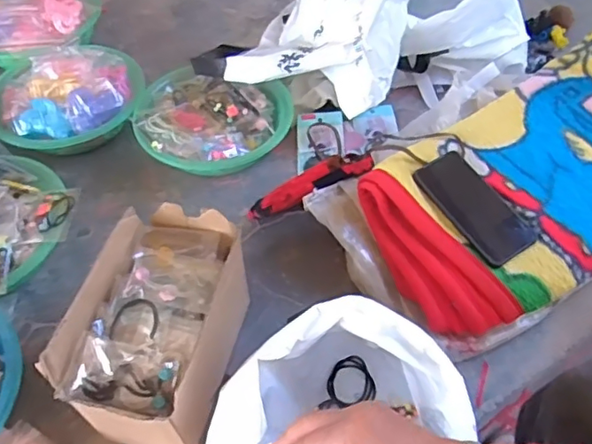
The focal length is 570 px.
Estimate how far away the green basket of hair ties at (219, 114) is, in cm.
89.2
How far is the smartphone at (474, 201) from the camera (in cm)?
74.5
